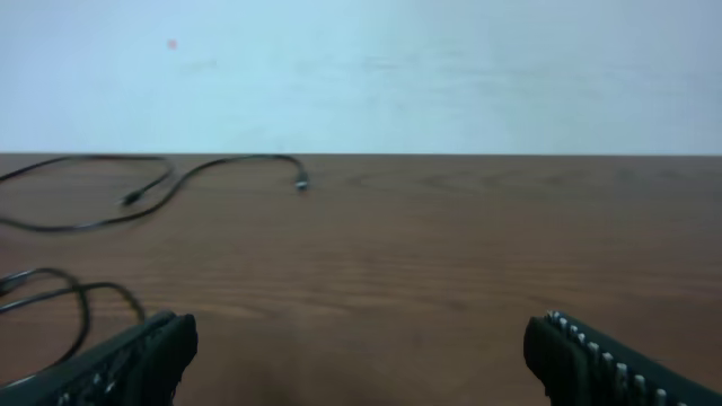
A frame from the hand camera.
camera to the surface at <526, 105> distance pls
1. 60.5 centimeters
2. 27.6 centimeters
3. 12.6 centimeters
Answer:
1
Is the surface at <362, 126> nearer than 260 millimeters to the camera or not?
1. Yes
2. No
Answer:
2
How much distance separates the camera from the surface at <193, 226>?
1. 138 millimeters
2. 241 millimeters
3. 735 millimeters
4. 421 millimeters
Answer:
4
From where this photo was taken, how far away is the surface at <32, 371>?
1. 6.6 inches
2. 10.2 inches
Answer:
2
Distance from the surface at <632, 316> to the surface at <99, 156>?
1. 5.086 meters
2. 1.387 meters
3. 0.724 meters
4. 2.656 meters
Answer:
3
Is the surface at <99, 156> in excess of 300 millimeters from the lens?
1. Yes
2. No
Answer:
1
